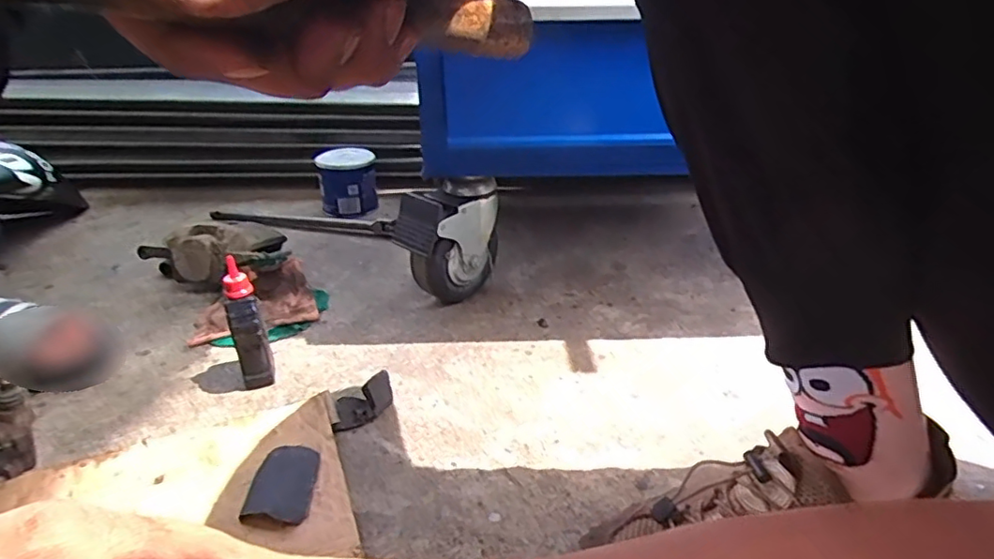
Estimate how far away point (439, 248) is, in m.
0.716
